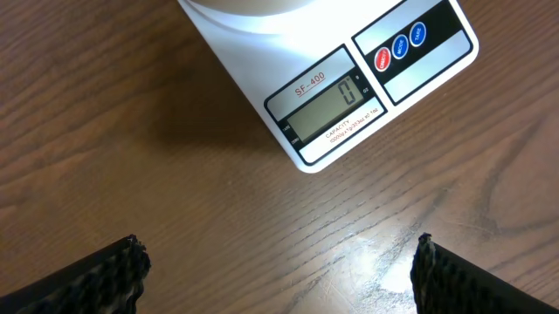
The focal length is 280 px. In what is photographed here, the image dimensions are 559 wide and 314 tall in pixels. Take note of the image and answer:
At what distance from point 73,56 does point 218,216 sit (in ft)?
0.543

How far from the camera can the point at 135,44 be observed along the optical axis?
21.3 centimetres

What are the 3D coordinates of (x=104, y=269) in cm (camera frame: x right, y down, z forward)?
(-4.9, 3.1, 7.7)

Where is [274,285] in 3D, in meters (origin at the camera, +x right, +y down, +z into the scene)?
(-0.005, 0.099, 0.217)

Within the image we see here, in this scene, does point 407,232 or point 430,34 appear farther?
point 407,232

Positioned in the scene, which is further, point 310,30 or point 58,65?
point 58,65

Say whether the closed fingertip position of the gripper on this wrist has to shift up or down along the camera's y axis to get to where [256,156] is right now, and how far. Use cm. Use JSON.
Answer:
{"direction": "up", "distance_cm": 3.4}

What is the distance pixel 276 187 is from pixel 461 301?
0.150 meters

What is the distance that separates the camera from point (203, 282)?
0.716 feet

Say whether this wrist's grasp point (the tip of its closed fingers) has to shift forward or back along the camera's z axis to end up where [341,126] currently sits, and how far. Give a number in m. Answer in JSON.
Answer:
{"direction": "forward", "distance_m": 0.100}

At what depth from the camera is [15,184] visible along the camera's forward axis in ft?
0.718

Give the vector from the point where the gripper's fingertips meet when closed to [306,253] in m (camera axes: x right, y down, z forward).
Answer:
(0.019, 0.039, 0.120)

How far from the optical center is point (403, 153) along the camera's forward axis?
211 mm

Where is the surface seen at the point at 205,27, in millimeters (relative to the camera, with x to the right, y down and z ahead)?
(-51, -87, 189)

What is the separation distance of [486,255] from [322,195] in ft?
0.433

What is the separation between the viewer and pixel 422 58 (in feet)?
0.631

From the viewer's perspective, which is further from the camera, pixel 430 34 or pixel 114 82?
pixel 114 82

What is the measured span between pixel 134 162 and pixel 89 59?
0.086 metres

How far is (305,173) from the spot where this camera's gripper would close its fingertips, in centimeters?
12.2

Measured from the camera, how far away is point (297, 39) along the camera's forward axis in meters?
0.188

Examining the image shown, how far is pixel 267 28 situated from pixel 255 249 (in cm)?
15.8

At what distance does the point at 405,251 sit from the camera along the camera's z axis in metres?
0.214

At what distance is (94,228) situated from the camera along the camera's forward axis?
0.219 metres

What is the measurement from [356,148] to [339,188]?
3.3cm

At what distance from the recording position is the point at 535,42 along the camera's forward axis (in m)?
0.206
